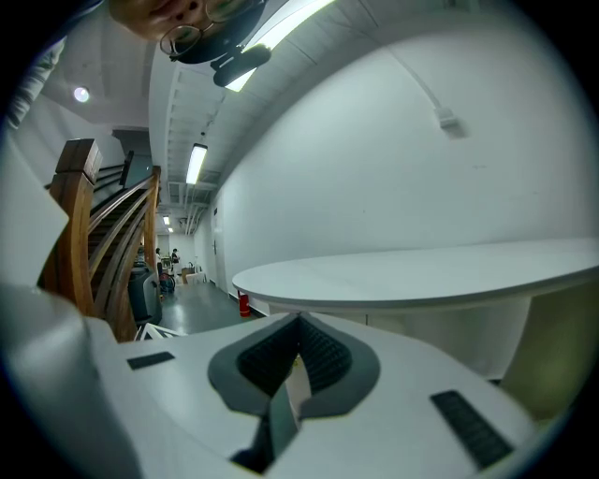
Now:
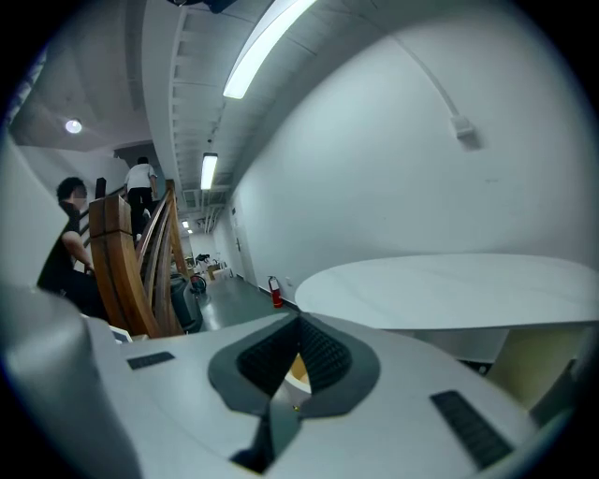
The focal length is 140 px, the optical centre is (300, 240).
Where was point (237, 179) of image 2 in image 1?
[223, 178]
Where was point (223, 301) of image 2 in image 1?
[192, 306]
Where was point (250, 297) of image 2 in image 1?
[220, 304]
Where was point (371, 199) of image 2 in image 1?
[350, 191]
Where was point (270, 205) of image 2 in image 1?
[249, 203]
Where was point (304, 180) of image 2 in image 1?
[286, 175]
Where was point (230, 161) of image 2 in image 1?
[220, 159]
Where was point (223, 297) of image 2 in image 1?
[193, 302]
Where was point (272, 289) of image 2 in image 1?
[240, 296]
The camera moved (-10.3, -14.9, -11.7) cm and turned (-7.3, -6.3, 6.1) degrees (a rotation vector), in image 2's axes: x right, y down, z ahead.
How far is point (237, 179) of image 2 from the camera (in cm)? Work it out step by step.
In image 1: (223, 178)
Lens distortion: too large to triangulate
Depth ≈ 255.9 cm
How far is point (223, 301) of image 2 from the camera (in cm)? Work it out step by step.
In image 1: (192, 306)
Lens distortion: too large to triangulate
Depth ≈ 247.6 cm
